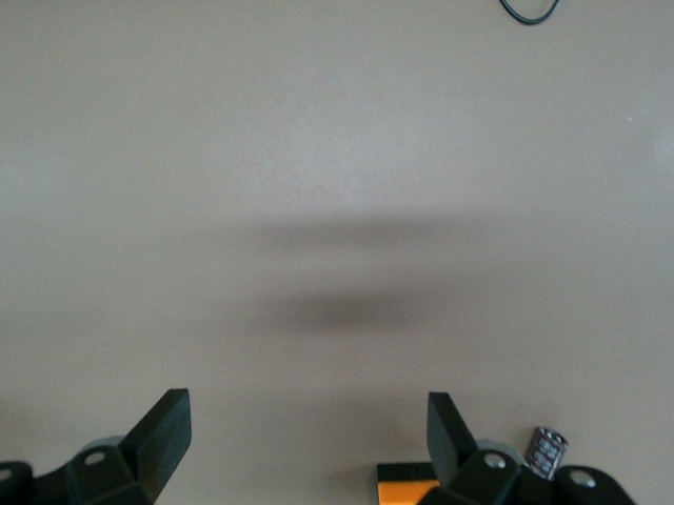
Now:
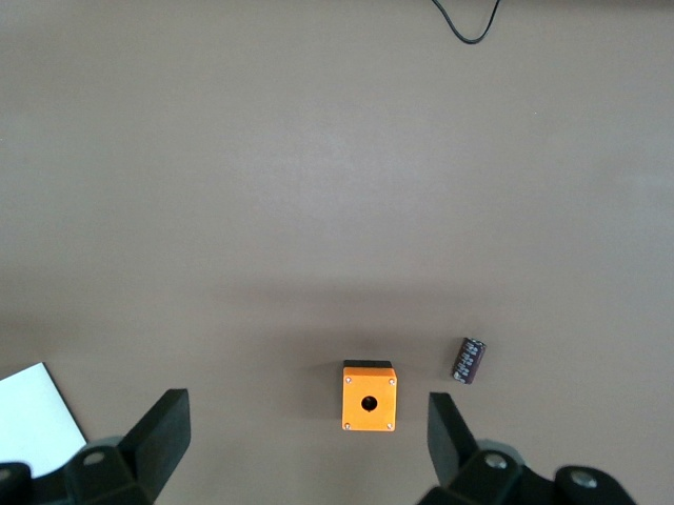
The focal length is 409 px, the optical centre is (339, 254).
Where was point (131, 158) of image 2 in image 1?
[71, 226]
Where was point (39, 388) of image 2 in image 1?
out of view
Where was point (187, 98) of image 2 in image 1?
[136, 138]
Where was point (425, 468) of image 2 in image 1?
out of view
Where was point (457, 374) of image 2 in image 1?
hidden
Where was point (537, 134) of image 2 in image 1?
[632, 149]
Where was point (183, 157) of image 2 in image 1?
[140, 219]
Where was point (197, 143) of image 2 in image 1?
[156, 199]
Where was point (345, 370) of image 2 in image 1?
[381, 491]
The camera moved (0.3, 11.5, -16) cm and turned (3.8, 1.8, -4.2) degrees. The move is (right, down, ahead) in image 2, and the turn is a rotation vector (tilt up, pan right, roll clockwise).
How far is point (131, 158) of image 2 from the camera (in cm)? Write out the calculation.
Same point in image 1: (71, 226)
Lens distortion: small
Without the rotation = (71, 226) rotated by (-3.8, -1.8, 4.2) degrees = (55, 232)
Parallax in x = 55 − 131 = -76 px
Pixels from centre = 55 − 339 = -284 px
Depth = (focal length × move right − pixels from centre × move ahead) / parallax = (409 × 0.3 − (-284) × (-16)) / (-76) = (122.7 − 4544) / (-76) = -4421.3 / (-76) = 58.2 cm
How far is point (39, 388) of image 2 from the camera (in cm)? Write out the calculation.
Same point in image 1: out of view, so can't triangulate
Estimated depth ≈ 58.3 cm
